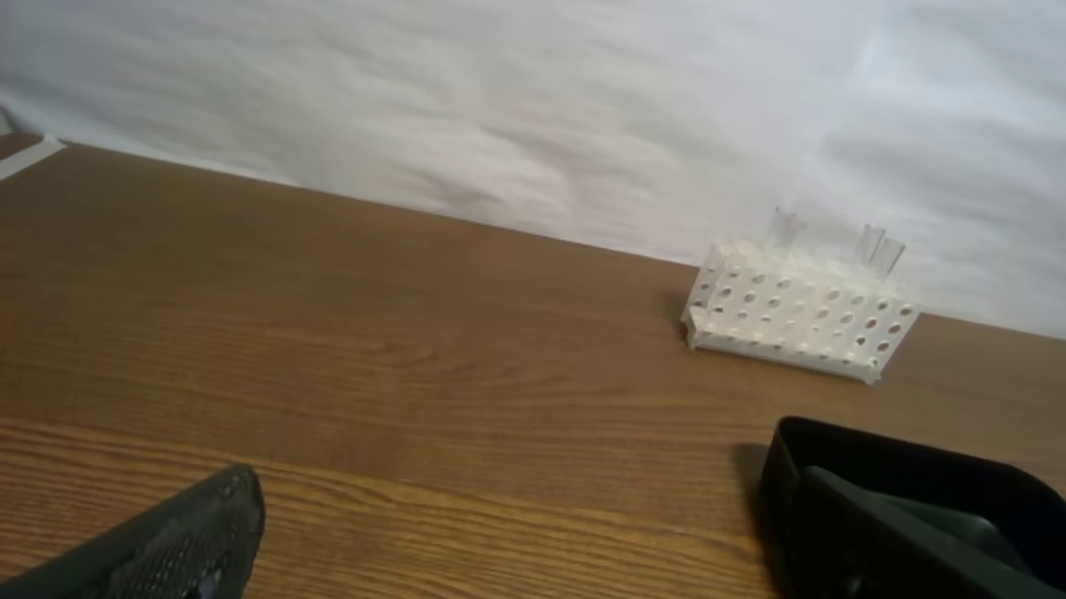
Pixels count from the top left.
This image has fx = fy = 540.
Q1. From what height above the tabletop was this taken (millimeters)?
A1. 252mm

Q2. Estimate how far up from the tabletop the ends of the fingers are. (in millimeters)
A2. 173mm

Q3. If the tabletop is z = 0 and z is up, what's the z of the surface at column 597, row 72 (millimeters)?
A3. 187mm

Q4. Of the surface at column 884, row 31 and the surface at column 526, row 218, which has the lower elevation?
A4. the surface at column 526, row 218

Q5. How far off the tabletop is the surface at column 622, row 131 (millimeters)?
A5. 135mm

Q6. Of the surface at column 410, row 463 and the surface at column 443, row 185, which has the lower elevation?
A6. the surface at column 410, row 463

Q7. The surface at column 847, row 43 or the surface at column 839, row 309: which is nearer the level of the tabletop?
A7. the surface at column 839, row 309

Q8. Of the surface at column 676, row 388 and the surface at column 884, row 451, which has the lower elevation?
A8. the surface at column 676, row 388

